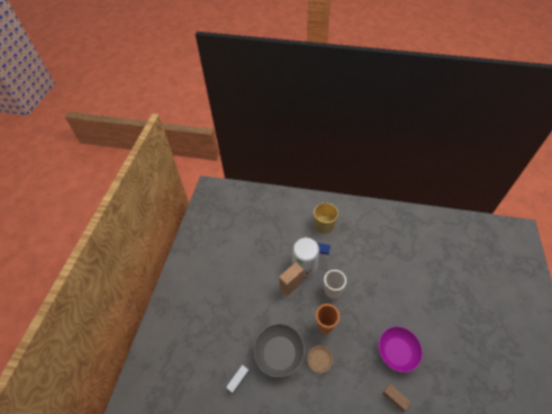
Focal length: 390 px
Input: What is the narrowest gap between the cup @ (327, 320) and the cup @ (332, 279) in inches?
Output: 1.9 in.
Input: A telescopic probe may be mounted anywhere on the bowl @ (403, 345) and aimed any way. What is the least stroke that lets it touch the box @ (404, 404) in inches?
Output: 1.3 in.
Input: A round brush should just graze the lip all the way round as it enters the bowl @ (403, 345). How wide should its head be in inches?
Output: 4.2 in.
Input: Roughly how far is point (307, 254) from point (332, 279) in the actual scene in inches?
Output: 4.7 in.
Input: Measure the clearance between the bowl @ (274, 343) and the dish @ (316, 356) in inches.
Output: 0.8 in.
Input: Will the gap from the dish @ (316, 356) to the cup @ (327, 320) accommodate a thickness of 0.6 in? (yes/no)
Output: Yes.
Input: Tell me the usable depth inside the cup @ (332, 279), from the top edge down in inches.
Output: 2.8 in.
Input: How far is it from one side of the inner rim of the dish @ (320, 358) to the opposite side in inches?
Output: 2.5 in.
